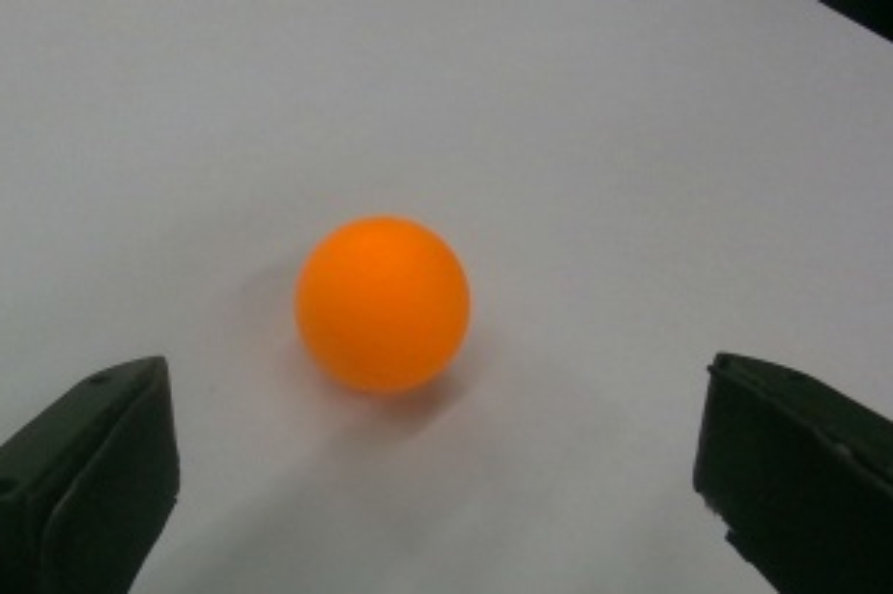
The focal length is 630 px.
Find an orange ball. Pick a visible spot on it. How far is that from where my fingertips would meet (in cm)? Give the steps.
Where the fingertips would meet: at (428, 389), depth ≈ 11.4 cm
Orange ball: at (381, 282), depth ≈ 12.9 cm
Ahead = object depth - fingertip depth = 12.9 - 11.4 = 1.5 cm
Right of the fingertips ≈ -0.8 cm
Down from the fingertips ≈ -2.1 cm
Distance = √(ahead² + right² + down²) = √(1.5² + (-0.8)² + (-2.1)²) = 2.7 cm
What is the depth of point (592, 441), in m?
0.158
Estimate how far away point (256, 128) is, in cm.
20.5
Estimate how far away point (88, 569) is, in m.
0.071
